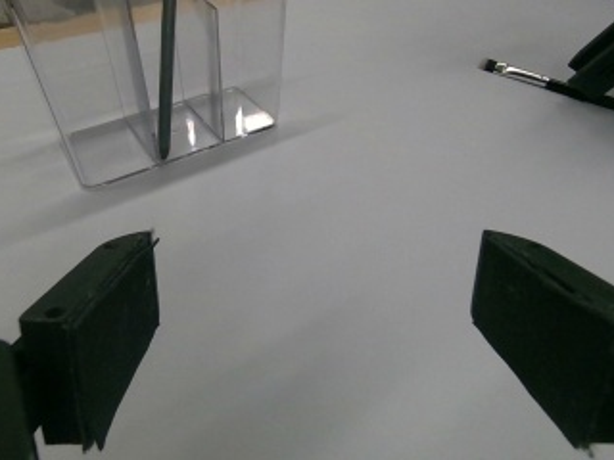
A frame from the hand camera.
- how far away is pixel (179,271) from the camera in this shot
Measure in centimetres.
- 18.9 centimetres from the camera.
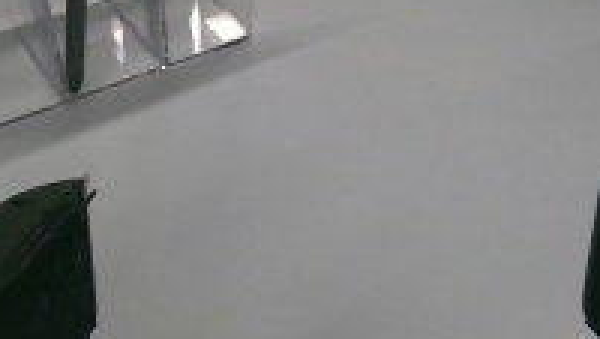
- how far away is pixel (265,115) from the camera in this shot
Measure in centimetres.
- 24.6 centimetres from the camera.
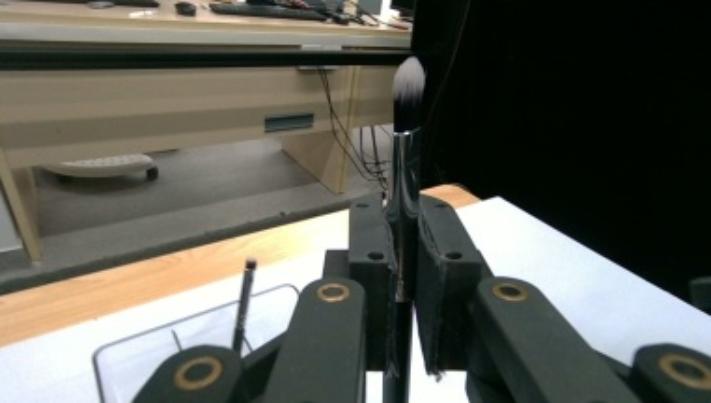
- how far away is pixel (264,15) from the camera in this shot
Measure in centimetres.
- 147.2 centimetres from the camera.
